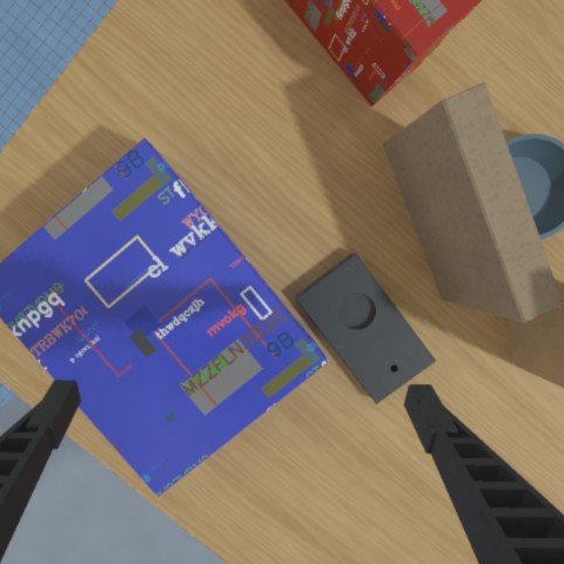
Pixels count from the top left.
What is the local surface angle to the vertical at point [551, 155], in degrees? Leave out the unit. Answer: 33
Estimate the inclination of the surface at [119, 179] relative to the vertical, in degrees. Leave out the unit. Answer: 90
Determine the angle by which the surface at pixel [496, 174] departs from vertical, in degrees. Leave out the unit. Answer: 90
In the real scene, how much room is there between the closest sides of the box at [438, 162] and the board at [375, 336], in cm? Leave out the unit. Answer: 2.4
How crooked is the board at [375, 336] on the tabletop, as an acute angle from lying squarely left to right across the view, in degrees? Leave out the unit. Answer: 53
